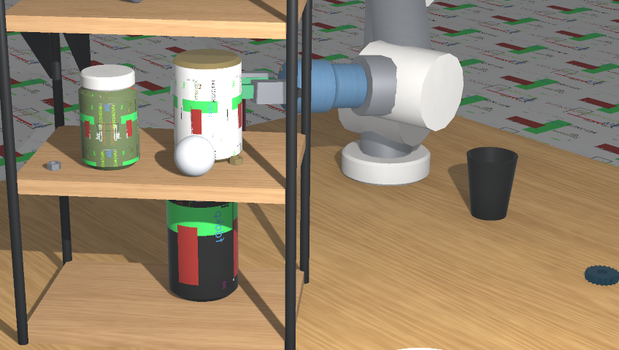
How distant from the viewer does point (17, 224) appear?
131.8 centimetres

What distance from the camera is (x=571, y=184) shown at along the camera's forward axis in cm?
186.7

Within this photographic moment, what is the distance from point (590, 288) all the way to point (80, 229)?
0.665 meters

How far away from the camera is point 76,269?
1.515 meters

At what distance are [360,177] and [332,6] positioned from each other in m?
4.194

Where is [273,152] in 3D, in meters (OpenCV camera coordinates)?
(-0.040, -0.025, 1.396)

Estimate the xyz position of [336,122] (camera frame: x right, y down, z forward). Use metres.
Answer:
(0.046, -0.090, 2.147)

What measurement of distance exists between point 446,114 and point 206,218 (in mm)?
399

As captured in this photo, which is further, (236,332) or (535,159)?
(535,159)

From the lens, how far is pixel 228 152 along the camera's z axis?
136.1cm

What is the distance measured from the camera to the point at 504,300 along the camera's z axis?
148.5 centimetres

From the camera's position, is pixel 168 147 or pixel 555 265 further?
pixel 555 265

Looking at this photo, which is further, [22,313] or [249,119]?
[249,119]

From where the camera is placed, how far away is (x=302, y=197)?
4.874 feet

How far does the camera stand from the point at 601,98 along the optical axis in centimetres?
454.1

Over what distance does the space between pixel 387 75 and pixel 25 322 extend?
1.803 ft

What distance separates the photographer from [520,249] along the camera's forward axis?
162.9 cm

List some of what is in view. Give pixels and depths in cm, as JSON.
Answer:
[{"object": "ball", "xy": [194, 155], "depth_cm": 129.5}, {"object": "cup", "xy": [490, 181], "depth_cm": 169.8}]
